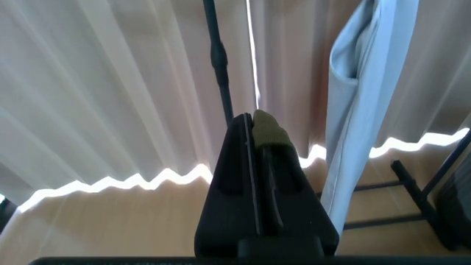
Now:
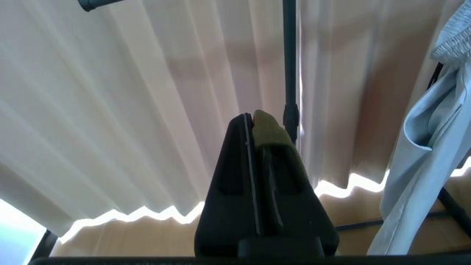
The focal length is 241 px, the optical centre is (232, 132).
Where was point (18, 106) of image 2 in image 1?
out of view
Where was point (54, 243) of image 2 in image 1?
[13, 212]
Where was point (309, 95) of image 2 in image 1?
[261, 55]
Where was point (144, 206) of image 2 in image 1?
[108, 176]
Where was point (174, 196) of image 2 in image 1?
[138, 164]
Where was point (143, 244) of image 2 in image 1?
[105, 212]
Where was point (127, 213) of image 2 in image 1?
[90, 184]
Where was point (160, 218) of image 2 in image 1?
[125, 186]
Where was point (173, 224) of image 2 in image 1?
[137, 190]
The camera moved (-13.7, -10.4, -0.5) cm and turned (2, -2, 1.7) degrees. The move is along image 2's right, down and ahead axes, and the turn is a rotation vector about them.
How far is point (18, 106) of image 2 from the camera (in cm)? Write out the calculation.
Same point in image 1: out of view, so can't triangulate
Depth ≈ 75.3 cm
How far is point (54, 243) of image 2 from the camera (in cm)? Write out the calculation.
Same point in image 1: (13, 212)
Lens distortion: small
With the camera's turn undone = (13, 212) rotated by (-2, 2, -1.7) degrees = (28, 225)
Shift in x = 28 − 54 = -26 px
Pixels from centre = 28 − 232 = -204 px
Depth = (focal length × move right − pixels from centre × move ahead) ÷ shift = (241 × (-13.7) − (-204) × (-0.5)) ÷ (-26) = (-3301.7 − 102) ÷ (-26) = -3403.7 ÷ (-26) = 130.9 cm
